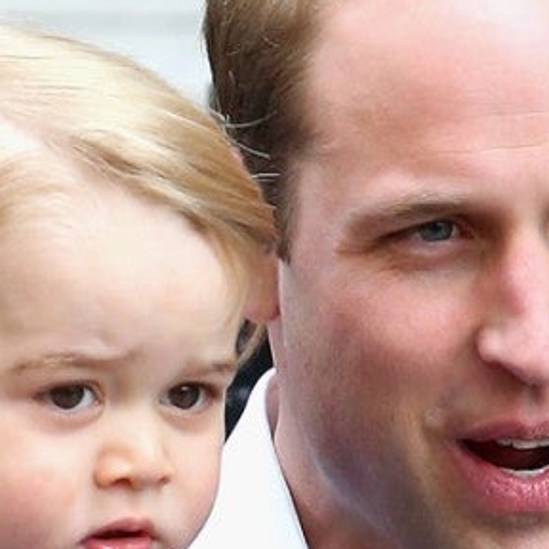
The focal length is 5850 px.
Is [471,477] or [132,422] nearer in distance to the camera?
[132,422]

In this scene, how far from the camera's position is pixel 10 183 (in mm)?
4144

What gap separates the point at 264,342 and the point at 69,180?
341cm

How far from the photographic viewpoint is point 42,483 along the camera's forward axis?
4120 millimetres

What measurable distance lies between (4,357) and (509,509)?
3.94 feet

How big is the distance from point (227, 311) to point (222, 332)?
0.06ft

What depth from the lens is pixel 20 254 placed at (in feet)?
13.5

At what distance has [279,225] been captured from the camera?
5.54 m

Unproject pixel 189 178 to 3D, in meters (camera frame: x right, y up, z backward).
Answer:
(-0.06, 0.07, -4.27)

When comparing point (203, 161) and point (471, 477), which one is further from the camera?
point (471, 477)

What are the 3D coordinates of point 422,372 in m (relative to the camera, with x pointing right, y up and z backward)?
(0.13, -0.09, -5.24)

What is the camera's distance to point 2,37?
451cm

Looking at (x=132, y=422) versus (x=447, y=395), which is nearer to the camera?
(x=132, y=422)

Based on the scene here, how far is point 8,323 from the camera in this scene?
13.5ft

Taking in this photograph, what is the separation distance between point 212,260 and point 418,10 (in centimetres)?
106

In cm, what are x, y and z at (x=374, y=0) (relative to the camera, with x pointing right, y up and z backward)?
(9, 25, -537)

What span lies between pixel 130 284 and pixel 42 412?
0.11 m

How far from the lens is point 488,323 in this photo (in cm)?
516

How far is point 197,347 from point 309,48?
129 centimetres

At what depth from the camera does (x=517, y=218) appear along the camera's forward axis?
5.17 m

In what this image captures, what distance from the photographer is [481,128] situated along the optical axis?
5.19m
